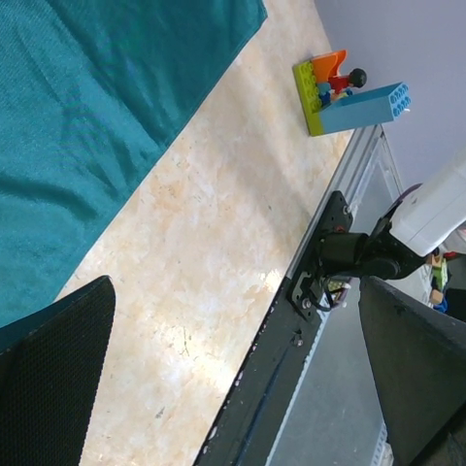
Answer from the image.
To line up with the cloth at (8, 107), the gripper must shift left.
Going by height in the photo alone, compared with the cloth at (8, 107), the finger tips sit lower.
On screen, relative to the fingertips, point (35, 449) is lower.
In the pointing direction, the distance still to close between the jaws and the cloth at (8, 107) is 16.5cm.
